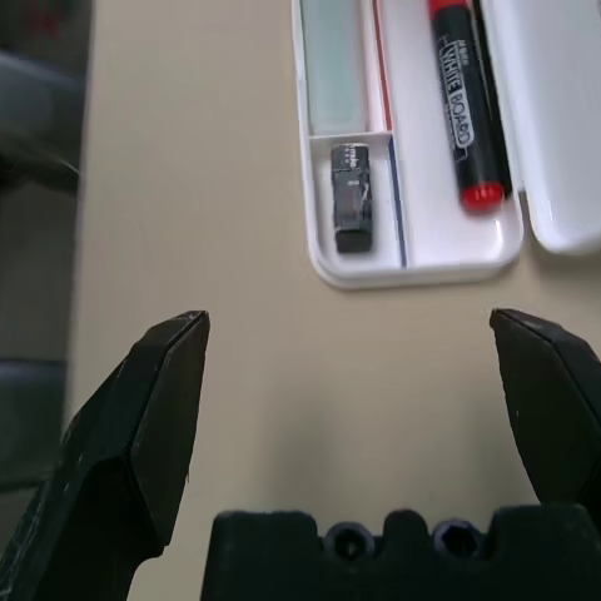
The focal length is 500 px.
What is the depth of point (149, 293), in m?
0.20
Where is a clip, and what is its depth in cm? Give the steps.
Position in the image: (351, 202)
Opposite edges: (349, 143), (355, 252)
Apparent span = √((355 - 349)² + (252 - 143)²) = 109 px
Real span ≈ 4.9 cm
Depth = focal length · real span / apparent span = 500 · 4.9 / 109 = 22.5 cm
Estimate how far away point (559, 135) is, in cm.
19.0
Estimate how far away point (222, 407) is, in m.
0.20
